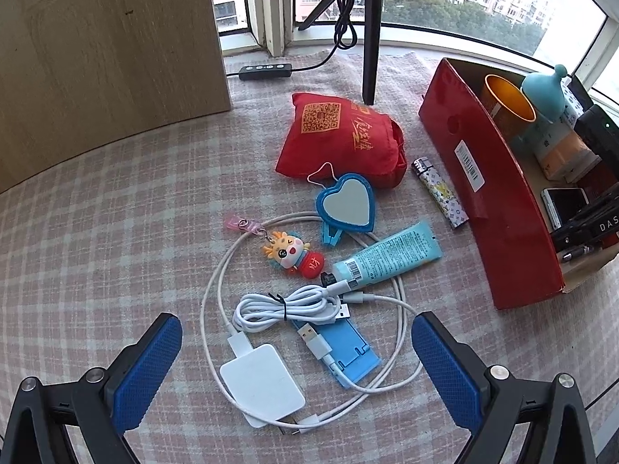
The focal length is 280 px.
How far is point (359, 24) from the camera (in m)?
0.355
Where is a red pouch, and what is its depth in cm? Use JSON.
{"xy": [358, 139], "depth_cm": 22.8}
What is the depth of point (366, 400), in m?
0.188
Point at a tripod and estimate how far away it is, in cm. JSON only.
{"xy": [373, 16], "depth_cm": 22.8}
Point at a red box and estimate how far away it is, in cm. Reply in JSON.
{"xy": [508, 221], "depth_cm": 18.6}
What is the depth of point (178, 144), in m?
0.283
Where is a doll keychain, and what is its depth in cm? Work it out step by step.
Pixel: (287, 251)
Endpoints: (266, 258), (280, 231)
Apparent span = sqrt((280 - 266)^2 + (258 - 231)^2) = 30 px
Physical span: about 2.5 cm
Distance = focal length * physical span / apparent span = 280 * 2.5 / 30 = 23.3 cm
